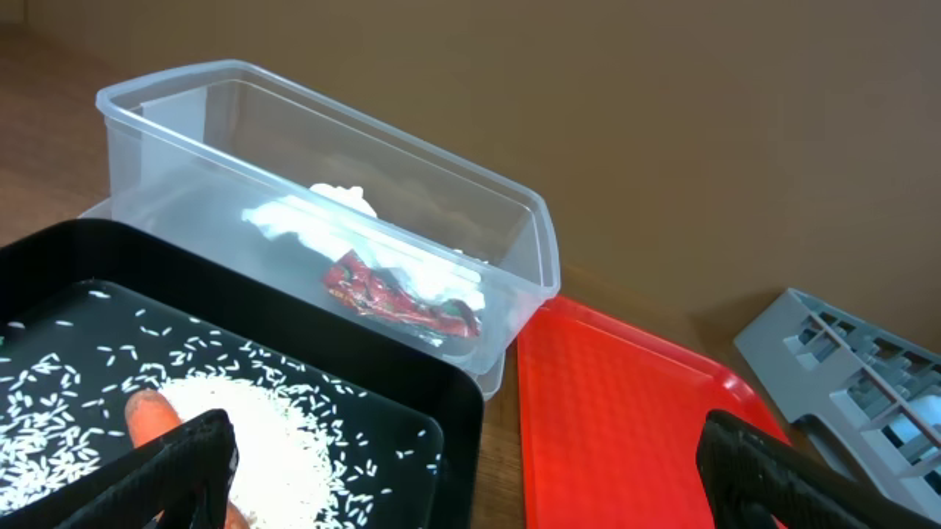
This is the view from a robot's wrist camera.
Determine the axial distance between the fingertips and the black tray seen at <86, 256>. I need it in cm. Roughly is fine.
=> In the pointing direction, the distance still to close between the jaws and the black tray seen at <86, 256> is 19 centimeters.
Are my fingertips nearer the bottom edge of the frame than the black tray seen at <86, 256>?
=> Yes.
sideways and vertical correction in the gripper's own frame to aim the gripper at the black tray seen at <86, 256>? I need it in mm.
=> The sideways and vertical offset from the gripper's axis to the black tray seen at <86, 256> is 235 millimeters to the left and 49 millimeters down.
